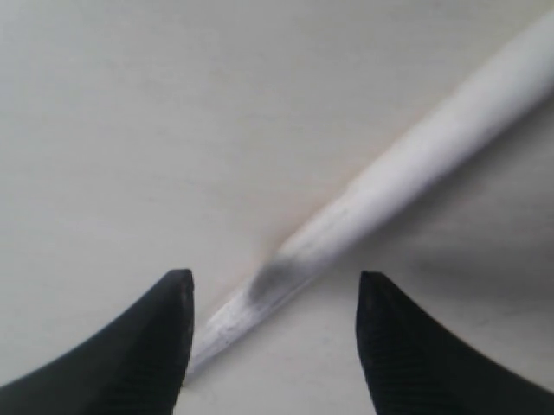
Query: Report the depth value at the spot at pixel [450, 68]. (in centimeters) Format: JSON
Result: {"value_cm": 9.7}
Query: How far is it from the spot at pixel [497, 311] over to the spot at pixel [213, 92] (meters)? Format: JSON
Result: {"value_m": 0.109}
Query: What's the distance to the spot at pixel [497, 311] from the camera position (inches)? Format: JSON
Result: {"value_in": 5.3}
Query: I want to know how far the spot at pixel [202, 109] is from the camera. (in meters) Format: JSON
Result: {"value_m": 0.112}
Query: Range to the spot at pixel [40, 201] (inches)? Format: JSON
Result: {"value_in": 5.6}
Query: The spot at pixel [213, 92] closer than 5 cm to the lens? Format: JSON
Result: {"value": false}
